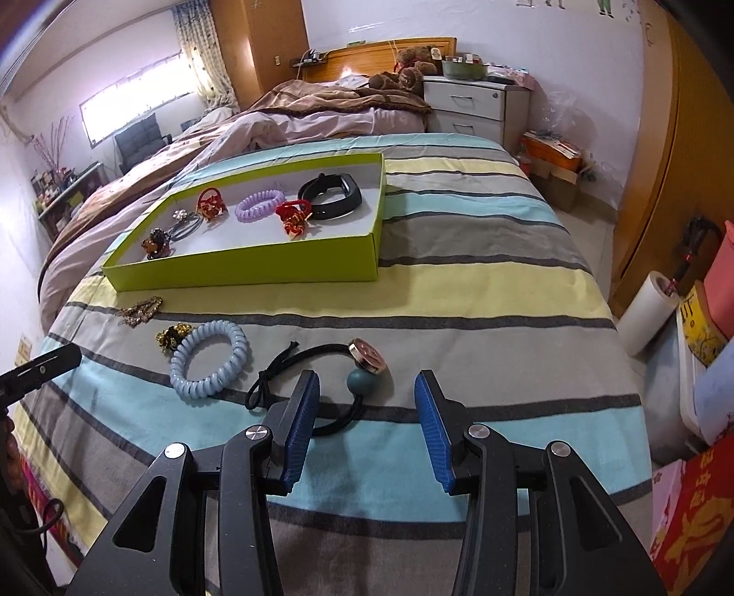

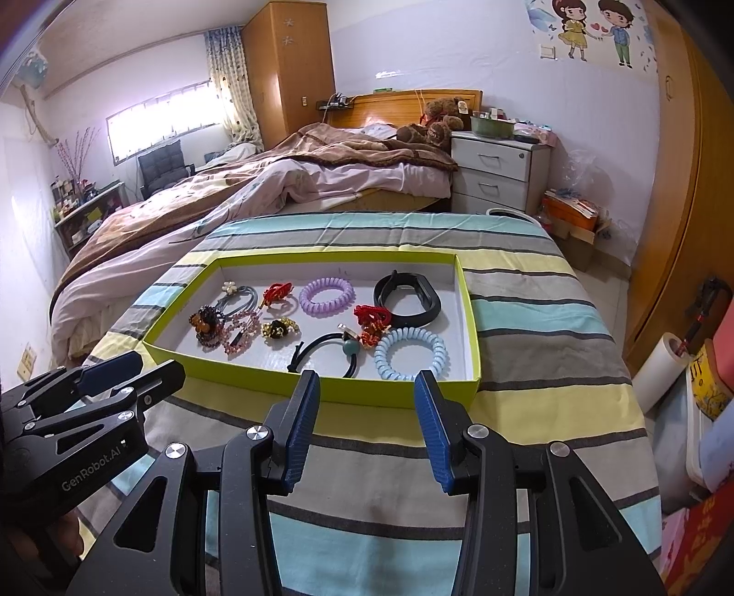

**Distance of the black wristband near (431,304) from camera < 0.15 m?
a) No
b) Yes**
a)

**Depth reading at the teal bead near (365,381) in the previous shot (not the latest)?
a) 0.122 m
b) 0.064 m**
a)

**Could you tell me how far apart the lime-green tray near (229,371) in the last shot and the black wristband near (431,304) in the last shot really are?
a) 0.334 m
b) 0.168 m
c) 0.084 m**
b)

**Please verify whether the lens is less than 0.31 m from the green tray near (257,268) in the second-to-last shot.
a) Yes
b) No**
a)

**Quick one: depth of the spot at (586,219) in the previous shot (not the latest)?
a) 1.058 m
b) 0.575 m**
a)

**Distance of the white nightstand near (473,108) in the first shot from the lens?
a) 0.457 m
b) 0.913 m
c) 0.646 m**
b)

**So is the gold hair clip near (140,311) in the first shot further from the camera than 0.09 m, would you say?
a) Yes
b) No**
a)

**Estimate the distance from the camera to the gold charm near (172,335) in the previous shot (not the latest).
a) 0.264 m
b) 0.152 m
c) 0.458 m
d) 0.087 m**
b)

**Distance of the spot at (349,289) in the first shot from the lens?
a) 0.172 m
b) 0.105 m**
a)

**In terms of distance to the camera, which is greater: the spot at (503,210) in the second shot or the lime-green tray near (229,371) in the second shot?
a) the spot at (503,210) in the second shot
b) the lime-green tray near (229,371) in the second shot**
a)

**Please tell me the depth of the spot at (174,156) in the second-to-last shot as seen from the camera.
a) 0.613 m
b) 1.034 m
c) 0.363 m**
b)

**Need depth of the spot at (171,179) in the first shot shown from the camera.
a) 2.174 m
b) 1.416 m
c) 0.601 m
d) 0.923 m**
c)

